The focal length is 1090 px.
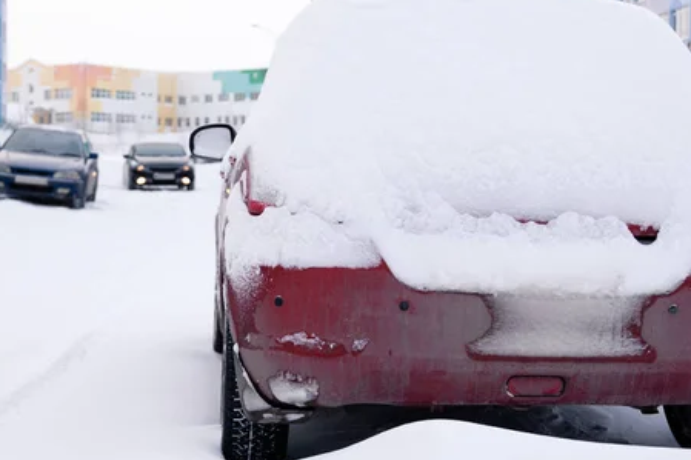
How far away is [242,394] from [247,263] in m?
0.41

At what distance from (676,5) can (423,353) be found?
192 feet

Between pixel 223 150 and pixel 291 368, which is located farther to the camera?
pixel 223 150

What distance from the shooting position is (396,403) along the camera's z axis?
3.19 metres

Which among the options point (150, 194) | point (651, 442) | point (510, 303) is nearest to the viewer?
point (510, 303)

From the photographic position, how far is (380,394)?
10.4ft

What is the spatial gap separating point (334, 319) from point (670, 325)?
0.96 m

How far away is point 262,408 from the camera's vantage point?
324 centimetres

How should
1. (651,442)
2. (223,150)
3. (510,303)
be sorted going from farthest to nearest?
(223,150), (651,442), (510,303)

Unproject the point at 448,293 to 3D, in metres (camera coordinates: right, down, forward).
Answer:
(0.29, 0.18, 3.06)

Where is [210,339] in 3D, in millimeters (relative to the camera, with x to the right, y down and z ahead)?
(-819, 660, 6584)

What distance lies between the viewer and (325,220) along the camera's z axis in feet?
10.2

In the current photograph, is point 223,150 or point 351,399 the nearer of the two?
point 351,399

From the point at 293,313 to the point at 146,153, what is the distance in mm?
27831

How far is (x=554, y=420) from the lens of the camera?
173 inches

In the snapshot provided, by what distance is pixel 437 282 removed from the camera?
120 inches

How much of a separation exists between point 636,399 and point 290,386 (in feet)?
3.32

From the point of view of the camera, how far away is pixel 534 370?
311 cm

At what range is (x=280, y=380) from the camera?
3163mm

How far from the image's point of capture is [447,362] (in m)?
3.10

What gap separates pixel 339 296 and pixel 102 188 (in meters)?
27.8

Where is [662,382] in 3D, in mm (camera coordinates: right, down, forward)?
(923, 443, 3161)

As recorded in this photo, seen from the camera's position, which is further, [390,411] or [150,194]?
[150,194]
